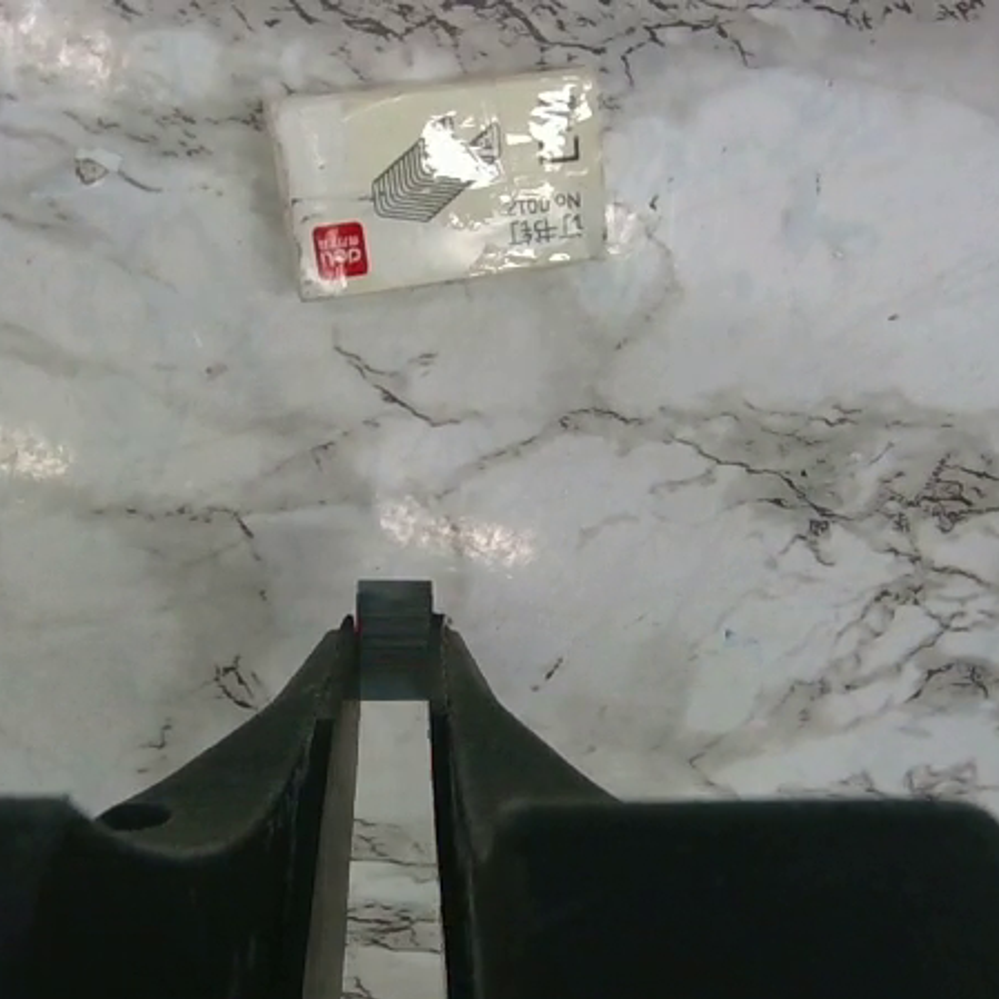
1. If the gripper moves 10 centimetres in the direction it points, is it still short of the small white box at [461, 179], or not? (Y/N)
N
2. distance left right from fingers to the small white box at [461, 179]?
Looks like 1.2 centimetres right.
